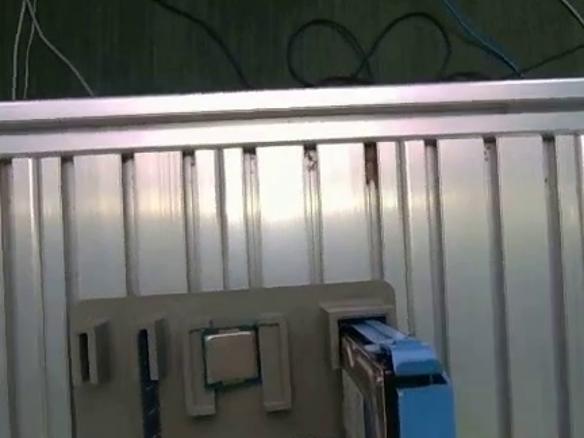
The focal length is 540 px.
If paper is unrolled rightward across the image from beyond both, which of the disk or the small square processor chip at (231, 358) vanishes under it second?
the disk
In an unaltered print of this photo, which half, left or right, should you tell a friend to check for the disk?
right
If a function returns true when its first argument is nearer the camera, does `check(the small square processor chip at (231, 358), the disk)` return true?
no
In a camera coordinate system whose z axis points into the scene, would the disk sit at a higher z than the small square processor chip at (231, 358)?
no
